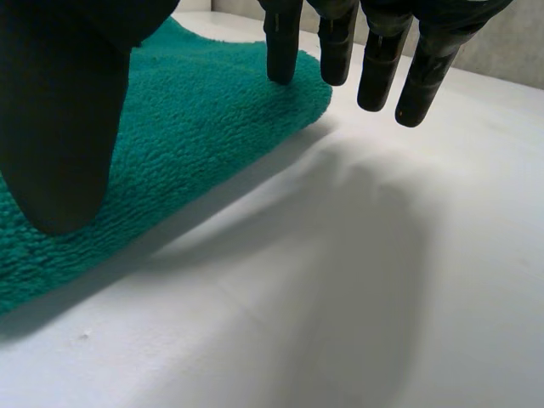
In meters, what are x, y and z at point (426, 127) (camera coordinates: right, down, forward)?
(0.151, -0.070, 0.320)

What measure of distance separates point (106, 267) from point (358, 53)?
0.52 metres

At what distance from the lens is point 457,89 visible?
1.381 feet

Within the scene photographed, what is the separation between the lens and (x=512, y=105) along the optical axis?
1.277ft

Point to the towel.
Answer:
[199,111]

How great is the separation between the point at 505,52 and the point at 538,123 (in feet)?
0.59

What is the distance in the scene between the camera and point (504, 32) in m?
0.46

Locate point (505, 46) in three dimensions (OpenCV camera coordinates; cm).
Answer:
(33.2, -21.8, 46.6)

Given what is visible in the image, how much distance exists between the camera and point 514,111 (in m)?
0.37

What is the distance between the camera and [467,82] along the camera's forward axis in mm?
451

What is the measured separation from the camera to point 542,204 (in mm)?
232

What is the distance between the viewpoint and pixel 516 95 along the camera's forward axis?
42.2 centimetres

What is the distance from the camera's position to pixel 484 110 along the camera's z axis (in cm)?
36.8
